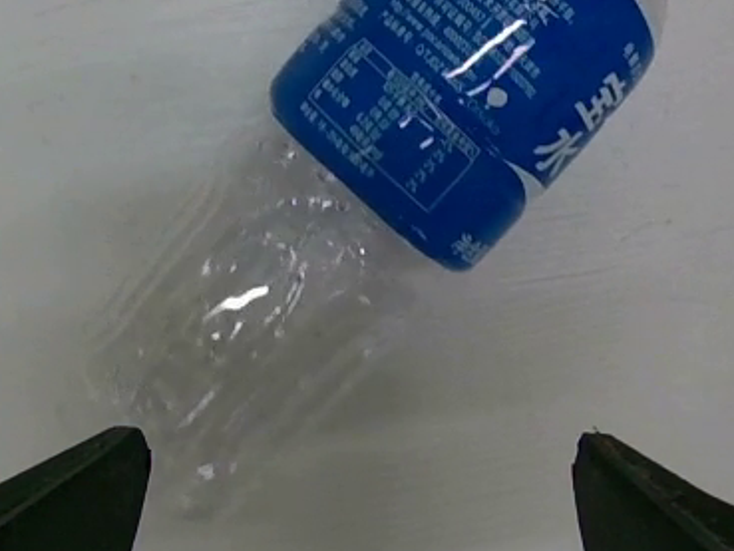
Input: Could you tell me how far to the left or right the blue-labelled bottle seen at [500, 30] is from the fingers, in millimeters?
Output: 27mm to the right
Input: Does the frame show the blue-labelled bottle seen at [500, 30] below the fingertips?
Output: no
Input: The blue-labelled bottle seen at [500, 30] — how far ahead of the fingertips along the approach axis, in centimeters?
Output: 6.4cm
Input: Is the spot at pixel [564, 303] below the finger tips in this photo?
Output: no
